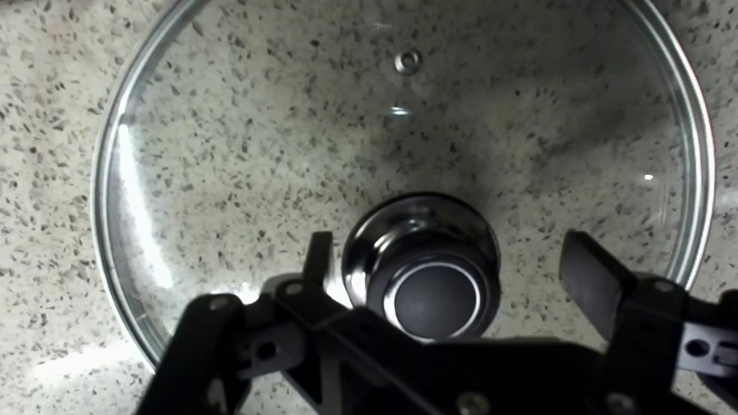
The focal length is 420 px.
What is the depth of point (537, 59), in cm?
17.3
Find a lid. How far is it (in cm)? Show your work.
Position in the image: (303, 108)
Opposite edges: (92, 189), (712, 141)
Apparent size = √((712 - 92)² + (189 - 141)²) = 622 px
Actual size ≈ 26.7 cm
Distance = focal length × actual size / apparent size = 420 × 26.7 / 622 = 18.0 cm
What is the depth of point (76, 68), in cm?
16.6
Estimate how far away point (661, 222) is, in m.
0.198
